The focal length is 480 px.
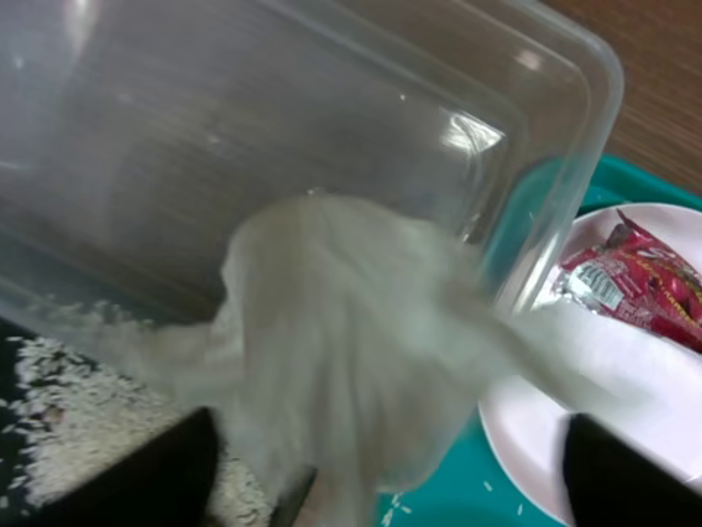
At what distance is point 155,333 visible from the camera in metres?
0.280

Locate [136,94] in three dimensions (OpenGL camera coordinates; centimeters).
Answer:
(-12.0, 9.5, -27.8)

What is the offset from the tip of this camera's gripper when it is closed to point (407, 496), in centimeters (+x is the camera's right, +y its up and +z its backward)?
(2.6, -10.3, -18.1)

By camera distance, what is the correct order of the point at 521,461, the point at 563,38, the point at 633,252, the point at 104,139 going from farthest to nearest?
the point at 104,139
the point at 521,461
the point at 633,252
the point at 563,38

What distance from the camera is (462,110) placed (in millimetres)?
270

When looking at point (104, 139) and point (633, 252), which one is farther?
point (104, 139)

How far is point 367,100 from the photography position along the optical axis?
273mm

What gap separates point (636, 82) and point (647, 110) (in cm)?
1.8

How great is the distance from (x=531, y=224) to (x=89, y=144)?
245mm

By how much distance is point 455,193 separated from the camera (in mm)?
270

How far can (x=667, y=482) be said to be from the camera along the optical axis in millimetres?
62

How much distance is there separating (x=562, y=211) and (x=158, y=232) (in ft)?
0.712

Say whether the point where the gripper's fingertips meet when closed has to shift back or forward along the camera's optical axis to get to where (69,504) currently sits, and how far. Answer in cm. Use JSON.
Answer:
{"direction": "back", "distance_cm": 3.3}

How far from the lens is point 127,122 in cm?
27.9

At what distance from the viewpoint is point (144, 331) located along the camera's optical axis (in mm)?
280

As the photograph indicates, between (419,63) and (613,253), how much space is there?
0.149 m

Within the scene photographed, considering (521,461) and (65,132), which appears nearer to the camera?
(521,461)

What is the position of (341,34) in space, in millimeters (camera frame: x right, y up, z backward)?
(-5, 129, -269)

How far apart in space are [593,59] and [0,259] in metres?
0.316

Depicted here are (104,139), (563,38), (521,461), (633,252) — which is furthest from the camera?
(104,139)

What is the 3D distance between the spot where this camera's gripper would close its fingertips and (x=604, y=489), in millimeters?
41

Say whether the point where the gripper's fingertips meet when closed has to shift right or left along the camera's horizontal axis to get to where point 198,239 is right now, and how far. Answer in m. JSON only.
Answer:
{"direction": "left", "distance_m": 0.094}

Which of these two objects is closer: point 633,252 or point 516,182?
point 633,252

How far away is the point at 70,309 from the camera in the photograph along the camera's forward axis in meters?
0.282

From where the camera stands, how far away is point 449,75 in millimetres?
265

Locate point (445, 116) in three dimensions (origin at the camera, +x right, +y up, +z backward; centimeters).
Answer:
(5.5, 8.5, -27.0)

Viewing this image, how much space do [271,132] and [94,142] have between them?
0.099m
